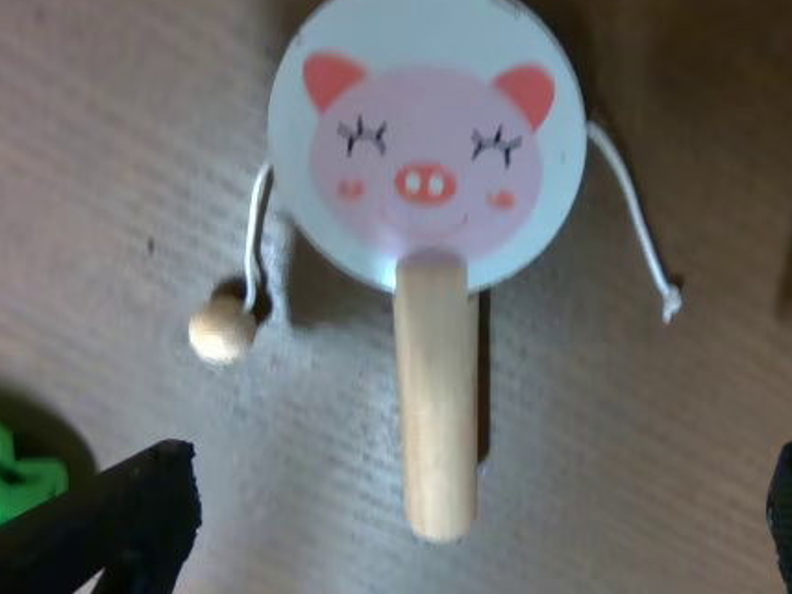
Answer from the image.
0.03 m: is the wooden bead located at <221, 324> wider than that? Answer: no
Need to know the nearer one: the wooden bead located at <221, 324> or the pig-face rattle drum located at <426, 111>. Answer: the pig-face rattle drum
